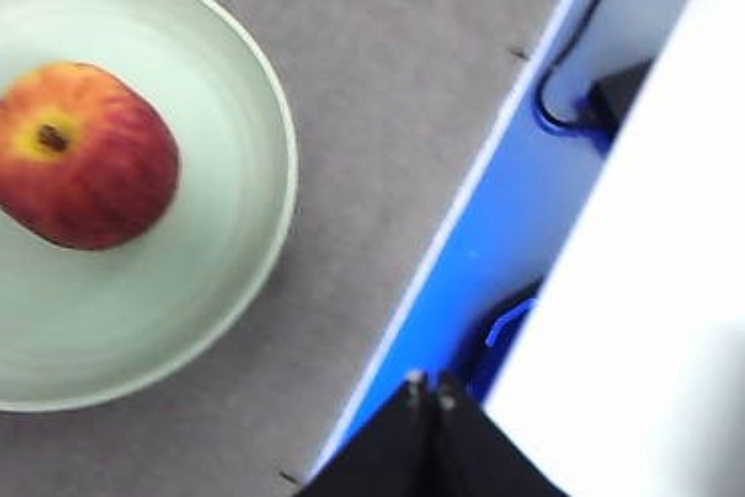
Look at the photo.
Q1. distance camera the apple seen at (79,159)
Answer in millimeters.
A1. 338 millimeters

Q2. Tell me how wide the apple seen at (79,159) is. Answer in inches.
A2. 3.0 inches

